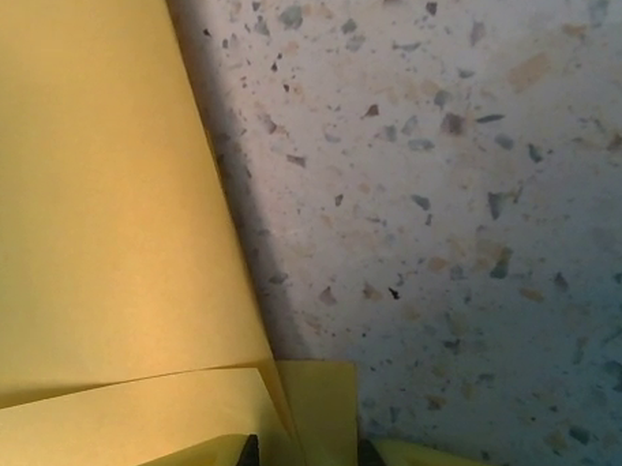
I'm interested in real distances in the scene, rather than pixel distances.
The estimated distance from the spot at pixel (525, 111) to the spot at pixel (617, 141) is 1.2 cm.
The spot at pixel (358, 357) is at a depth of 8.7 cm.
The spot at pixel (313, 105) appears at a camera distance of 8.3 cm.
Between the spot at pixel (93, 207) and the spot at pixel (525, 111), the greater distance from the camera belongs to the spot at pixel (93, 207).
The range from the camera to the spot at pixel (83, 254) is 9.8 cm.
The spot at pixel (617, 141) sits 6.9 cm from the camera.
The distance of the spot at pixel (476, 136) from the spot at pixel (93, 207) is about 6.6 cm.
